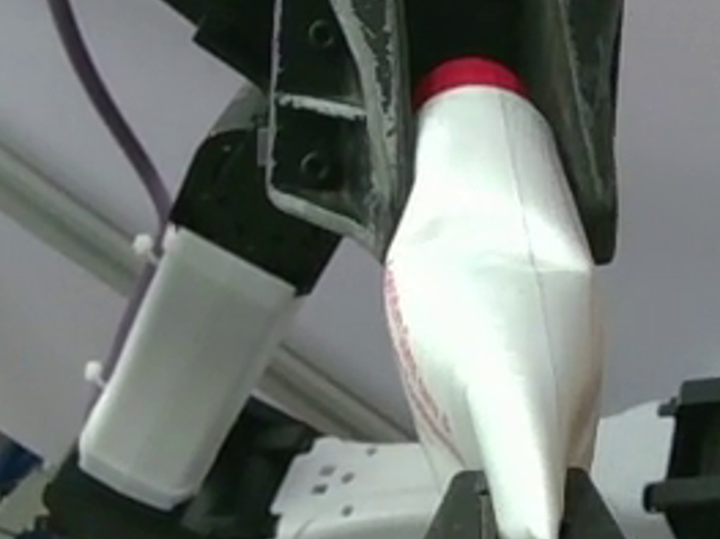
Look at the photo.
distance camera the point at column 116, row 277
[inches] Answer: 31.6 inches
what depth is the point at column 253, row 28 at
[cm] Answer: 36.9 centimeters
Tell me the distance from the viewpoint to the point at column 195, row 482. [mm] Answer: 553 millimeters
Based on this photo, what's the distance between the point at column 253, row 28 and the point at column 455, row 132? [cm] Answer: 17.9 centimeters
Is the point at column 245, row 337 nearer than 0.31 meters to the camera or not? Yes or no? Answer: no
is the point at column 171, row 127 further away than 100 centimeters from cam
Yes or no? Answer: no
